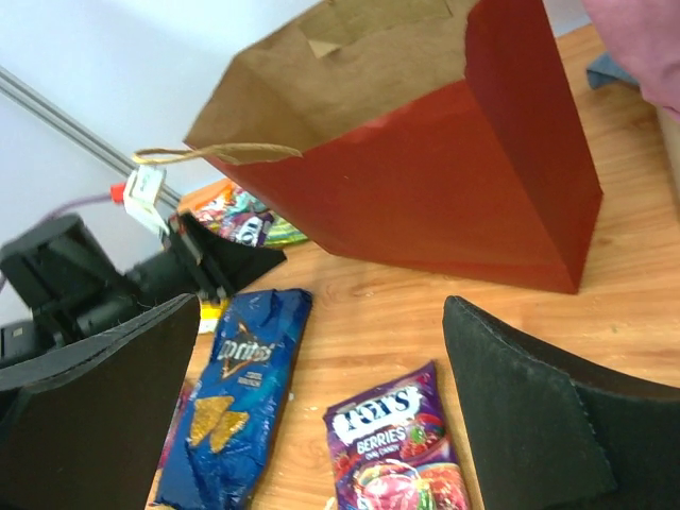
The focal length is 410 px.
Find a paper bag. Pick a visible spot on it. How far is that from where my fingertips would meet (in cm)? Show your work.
Where the fingertips would meet: pixel (319, 306), depth ≈ 14.9 cm
Paper bag: pixel (428, 114), depth ≈ 23.5 cm
Forward = object depth − fingertip depth = 23.5 − 14.9 = 8.6 cm
Right of the fingertips ≈ 5.9 cm
Down from the fingertips ≈ -9.8 cm
Total distance = √(forward² + right² + down²) = √(8.6² + 5.9² + (-9.8)²) = 14.3 cm
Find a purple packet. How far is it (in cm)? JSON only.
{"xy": [393, 456], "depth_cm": 37.5}
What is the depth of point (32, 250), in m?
0.32
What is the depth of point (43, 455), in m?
0.07
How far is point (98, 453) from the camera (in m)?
0.09
